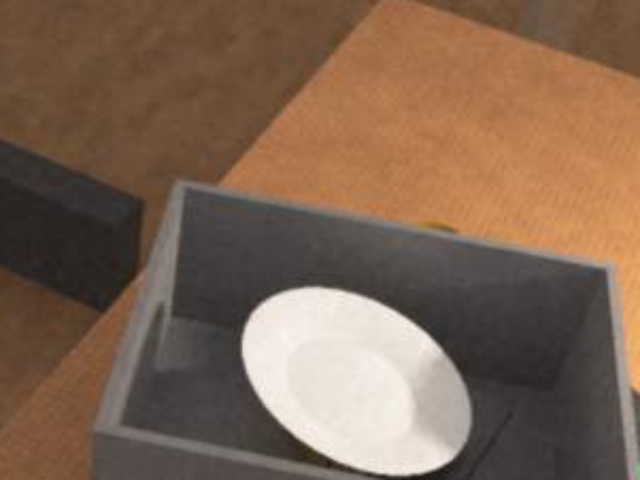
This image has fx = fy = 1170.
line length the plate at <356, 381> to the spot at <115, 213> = 53.7 inches
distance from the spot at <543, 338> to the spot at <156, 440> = 17.3 inches
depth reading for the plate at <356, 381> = 39.1 inches
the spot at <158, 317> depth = 41.2 inches
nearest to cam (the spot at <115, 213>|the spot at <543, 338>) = the spot at <543, 338>
